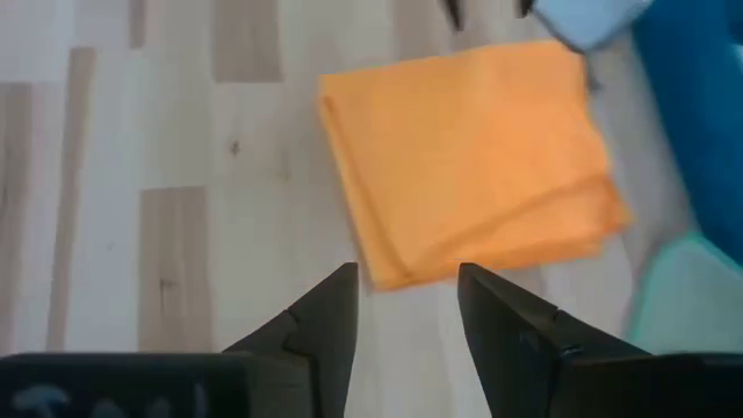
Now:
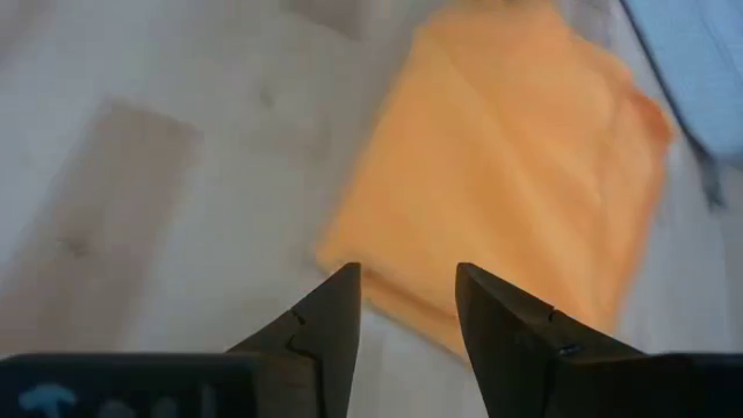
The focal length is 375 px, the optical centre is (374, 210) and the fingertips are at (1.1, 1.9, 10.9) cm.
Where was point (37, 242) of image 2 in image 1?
[144, 287]
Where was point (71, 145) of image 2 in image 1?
[136, 227]
